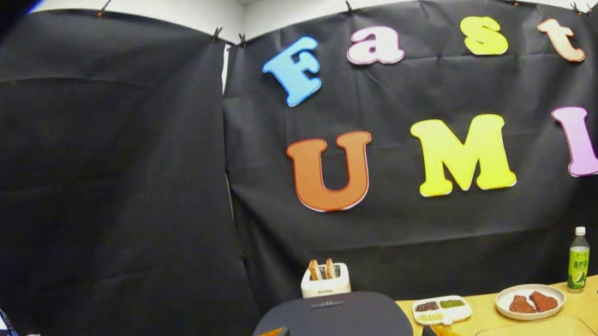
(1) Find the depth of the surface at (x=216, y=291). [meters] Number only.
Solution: 0.892
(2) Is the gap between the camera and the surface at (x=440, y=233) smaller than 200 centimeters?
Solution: yes
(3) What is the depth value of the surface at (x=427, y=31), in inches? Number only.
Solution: 34.8
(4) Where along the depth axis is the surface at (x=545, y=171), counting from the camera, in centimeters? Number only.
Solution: 62.1
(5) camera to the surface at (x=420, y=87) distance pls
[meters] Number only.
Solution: 0.879
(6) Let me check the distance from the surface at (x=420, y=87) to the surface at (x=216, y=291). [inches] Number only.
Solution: 44.1
